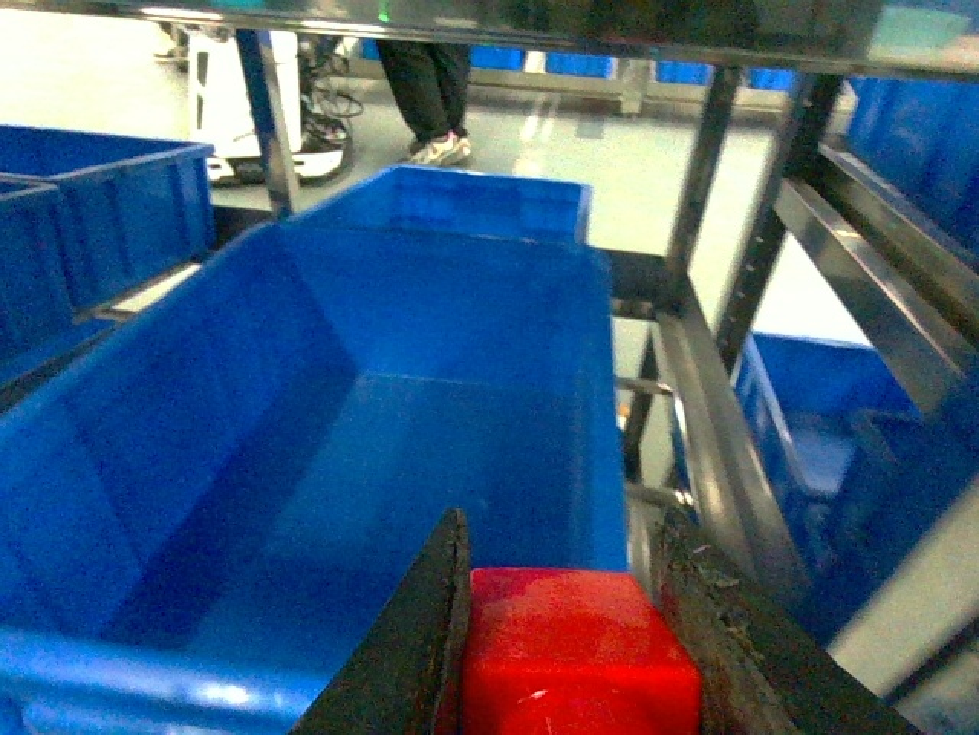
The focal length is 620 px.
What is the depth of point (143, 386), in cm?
39.8
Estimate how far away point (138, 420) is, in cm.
39.7
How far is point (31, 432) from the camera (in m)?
0.314
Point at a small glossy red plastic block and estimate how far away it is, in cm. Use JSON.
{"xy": [572, 654], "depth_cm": 7.8}
